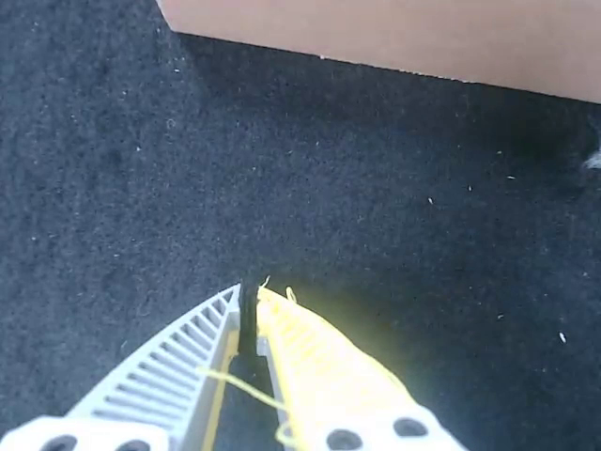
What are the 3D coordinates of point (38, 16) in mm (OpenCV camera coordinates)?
(-89, -72, 151)

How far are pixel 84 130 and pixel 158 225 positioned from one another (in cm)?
4.1

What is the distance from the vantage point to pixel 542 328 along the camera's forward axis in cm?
14.3

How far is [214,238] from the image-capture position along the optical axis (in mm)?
138

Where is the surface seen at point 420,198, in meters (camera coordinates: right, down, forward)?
(0.042, -0.007, 0.139)

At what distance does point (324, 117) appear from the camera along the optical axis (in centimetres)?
14.5

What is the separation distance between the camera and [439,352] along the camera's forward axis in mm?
133

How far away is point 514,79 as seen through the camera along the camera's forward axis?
15.1cm

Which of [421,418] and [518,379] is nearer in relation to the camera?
[421,418]

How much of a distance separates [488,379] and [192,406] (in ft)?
0.308

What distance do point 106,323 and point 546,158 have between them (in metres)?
0.158

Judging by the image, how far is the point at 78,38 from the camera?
0.484 feet

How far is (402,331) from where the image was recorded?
0.134 meters

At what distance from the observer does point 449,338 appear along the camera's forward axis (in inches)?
5.24

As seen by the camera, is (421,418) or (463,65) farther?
(463,65)

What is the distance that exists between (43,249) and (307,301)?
0.087 m

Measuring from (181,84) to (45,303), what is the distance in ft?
0.275

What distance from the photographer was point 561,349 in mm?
142

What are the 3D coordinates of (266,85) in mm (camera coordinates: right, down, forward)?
(-8, -46, 145)

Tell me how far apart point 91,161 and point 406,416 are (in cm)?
12.2
